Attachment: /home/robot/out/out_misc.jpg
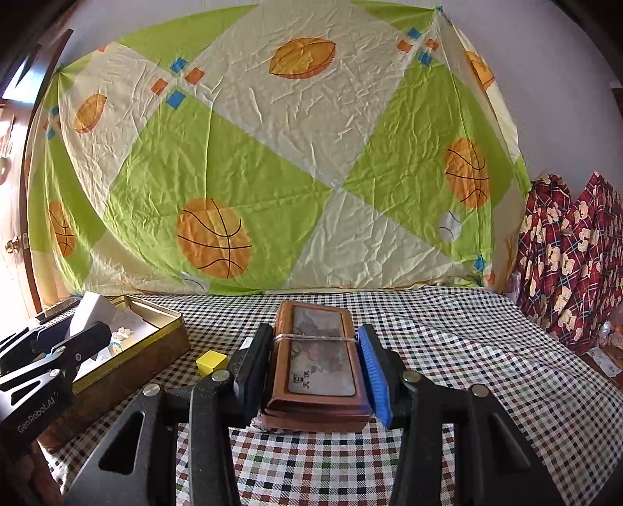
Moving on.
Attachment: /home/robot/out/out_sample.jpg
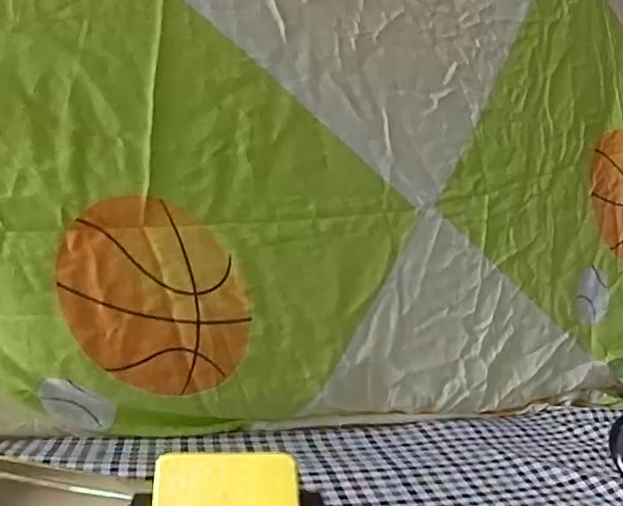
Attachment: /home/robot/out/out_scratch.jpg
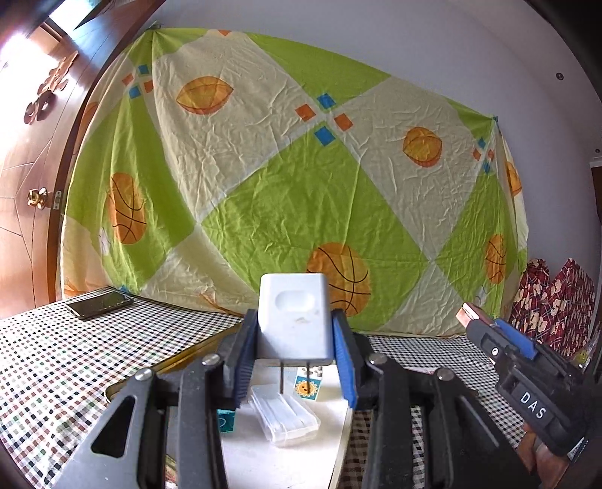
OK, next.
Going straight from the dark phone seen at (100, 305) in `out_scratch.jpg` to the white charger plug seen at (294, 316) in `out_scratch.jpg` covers 46 cm.
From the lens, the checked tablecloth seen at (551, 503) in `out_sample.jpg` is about 36 cm away.
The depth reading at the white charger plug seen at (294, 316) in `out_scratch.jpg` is 11 cm.
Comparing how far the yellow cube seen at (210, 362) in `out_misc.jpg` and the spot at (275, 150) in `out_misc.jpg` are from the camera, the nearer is the yellow cube seen at (210, 362) in `out_misc.jpg`.
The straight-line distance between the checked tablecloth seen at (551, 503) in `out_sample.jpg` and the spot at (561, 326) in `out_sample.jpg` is 25 cm.
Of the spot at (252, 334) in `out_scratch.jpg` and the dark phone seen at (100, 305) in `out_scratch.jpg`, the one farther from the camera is the dark phone seen at (100, 305) in `out_scratch.jpg`.
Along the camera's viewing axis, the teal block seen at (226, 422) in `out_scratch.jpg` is 17 cm out.
